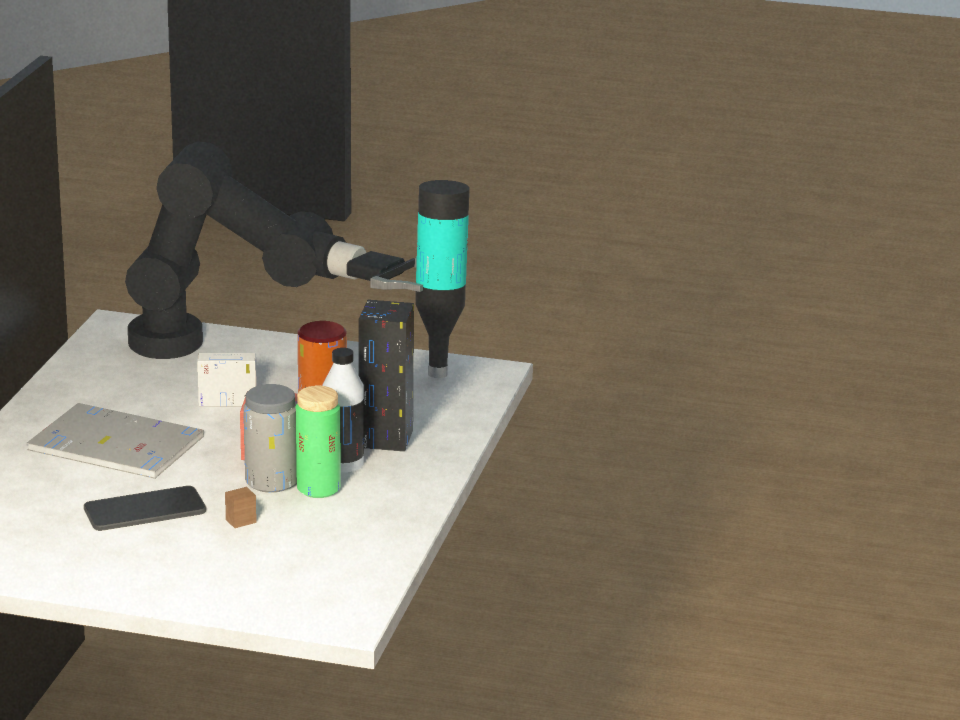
Could you estimate how far the bottle at pixel (x=441, y=264) is from the camera? Answer: 387cm
Need depth of the book at pixel (x=115, y=440) from the camera. Answer: 375cm
From where this photo was taken, how far away is the jar at pixel (x=270, y=438)? Answer: 359cm
What's the distance from my viewpoint to the spot at (x=231, y=381)? Answer: 386cm
How far from the camera would you say the spot at (x=433, y=325) is? Answer: 392cm
